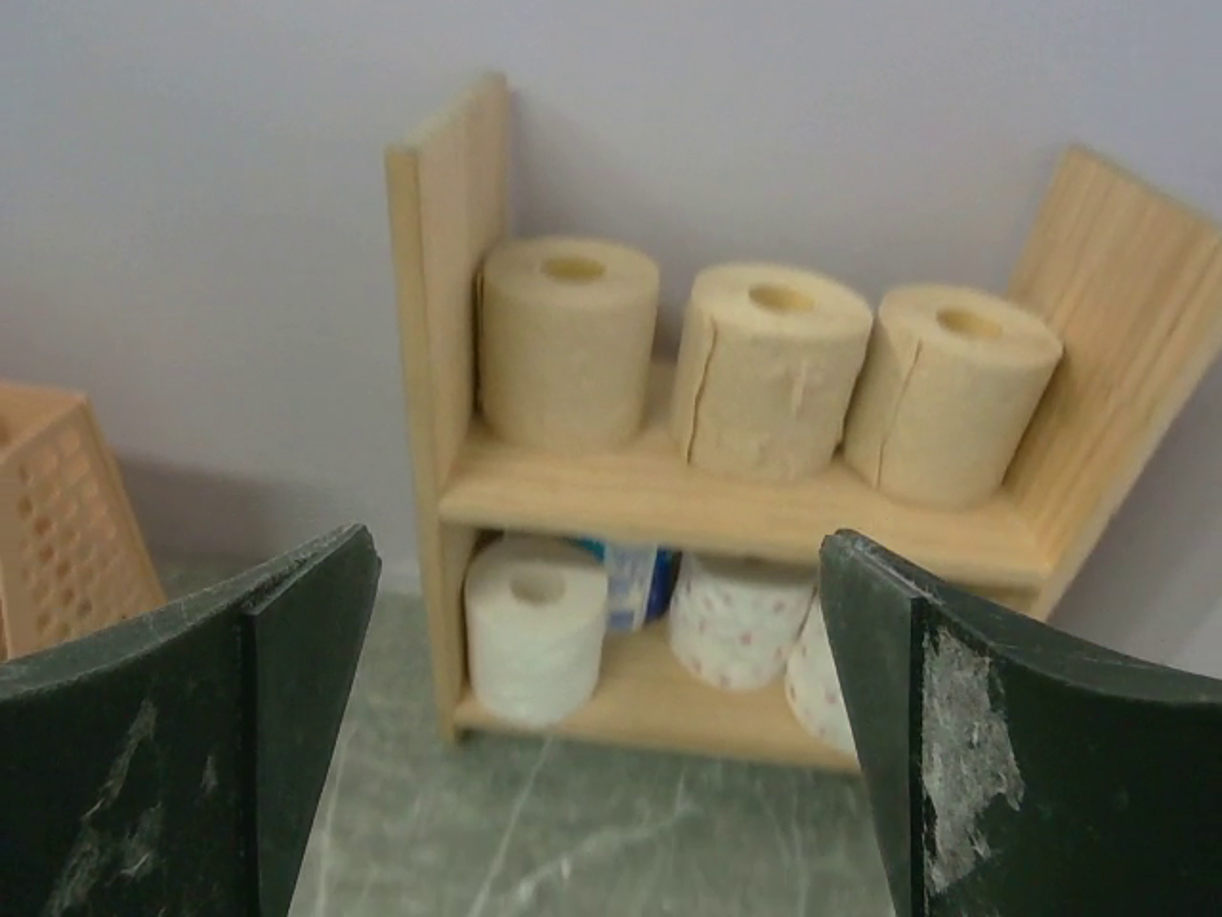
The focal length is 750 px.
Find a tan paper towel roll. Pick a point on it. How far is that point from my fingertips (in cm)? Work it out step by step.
Where the fingertips would meet: at (609, 538), depth ≈ 14.9 cm
Tan paper towel roll: at (961, 362), depth ≈ 43.4 cm
Ahead = object depth - fingertip depth = 43.4 - 14.9 = 28.5 cm
Right of the fingertips ≈ 19.8 cm
Down from the fingertips ≈ -7.0 cm
Total distance = √(ahead² + right² + down²) = √(28.5² + 19.8² + (-7.0)²) = 35.4 cm
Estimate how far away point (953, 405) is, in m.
0.448
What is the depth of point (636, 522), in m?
0.452
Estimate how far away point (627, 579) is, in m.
0.608
